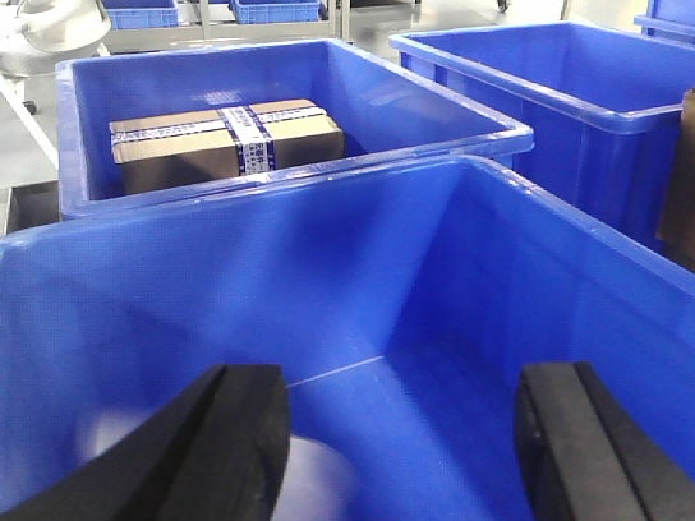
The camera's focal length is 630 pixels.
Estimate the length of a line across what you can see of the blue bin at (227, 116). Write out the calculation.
Real size ≈ 34.8 cm
Edge pixels: (60, 141), (438, 86)
Apparent size = √((438 − 60)² + (141 − 86)²) = 382 px
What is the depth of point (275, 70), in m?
0.837
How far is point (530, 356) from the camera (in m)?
0.442
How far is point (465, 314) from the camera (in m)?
0.505
